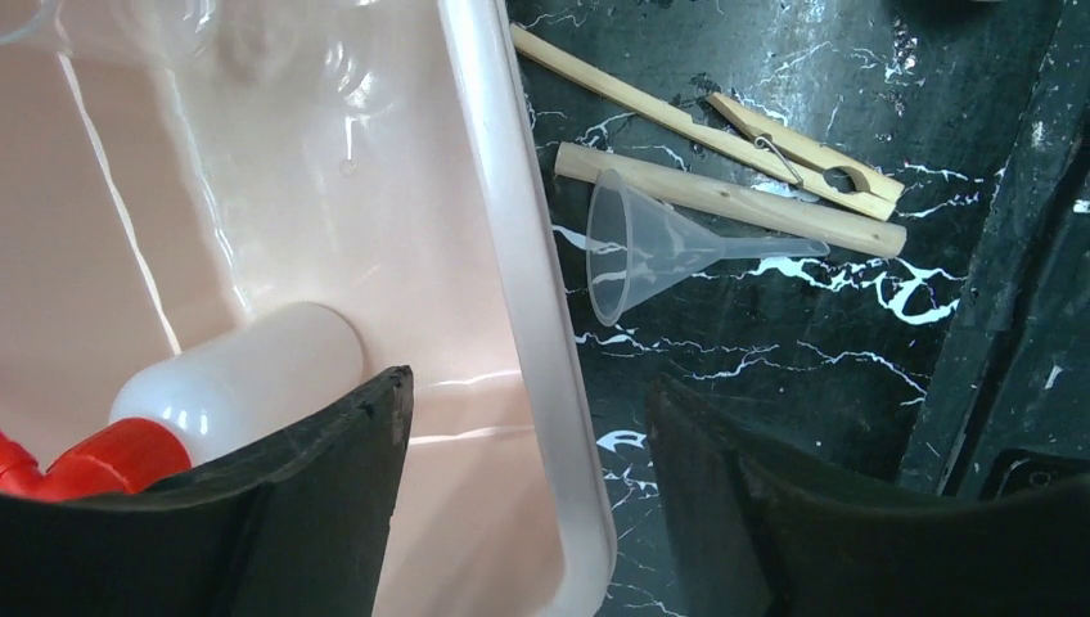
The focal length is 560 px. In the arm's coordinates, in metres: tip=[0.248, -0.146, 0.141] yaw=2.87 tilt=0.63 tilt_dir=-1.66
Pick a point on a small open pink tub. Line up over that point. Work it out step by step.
Small open pink tub: at (521, 244)
Spot straight below the gripper: (526, 380)
Offset right in the picture ≈ 0.001 m
Offset up in the picture ≈ 0.038 m
Picture right, in the arm's axes = (cos(yaw), sin(yaw)) = (cos(2.87), sin(2.87)) = (-0.963, 0.268)
Picture up, in the arm's axes = (-sin(yaw), cos(yaw)) = (-0.268, -0.963)
Move = offset right · picture right + offset up · picture up = 0.001 · (-0.963, 0.268) + 0.038 · (-0.268, -0.963) = (-0.011, -0.036) m
Target = tip + move = (0.248, -0.146) + (-0.011, -0.036) = (0.237, -0.182) m
Distance to move = √((-0.011)² + (-0.036)²) = 0.038 m
Already lined up (within 0.02 m)? 0.038 ≥ 0.02, so no
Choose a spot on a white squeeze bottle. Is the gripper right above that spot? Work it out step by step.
White squeeze bottle: at (244, 379)
Spot straight below the gripper: (526, 380)
Offset right in the picture ≈ -0.110 m
Offset up in the picture ≈ -0.020 m
Picture right, in the arm's axes = (cos(yaw), sin(yaw)) = (cos(2.87), sin(2.87)) = (-0.963, 0.268)
Picture up, in the arm's axes = (-sin(yaw), cos(yaw)) = (-0.268, -0.963)
Move = offset right · picture right + offset up · picture up = -0.110 · (-0.963, 0.268) + (-0.020) · (-0.268, -0.963) = (0.111, -0.010) m
Target = tip + move = (0.248, -0.146) + (0.111, -0.010) = (0.359, -0.156) m
Distance to move = √(0.111² + (-0.010)²) = 0.111 m
Lined up (within 0.02 m)? 0.111 ≥ 0.02, so no
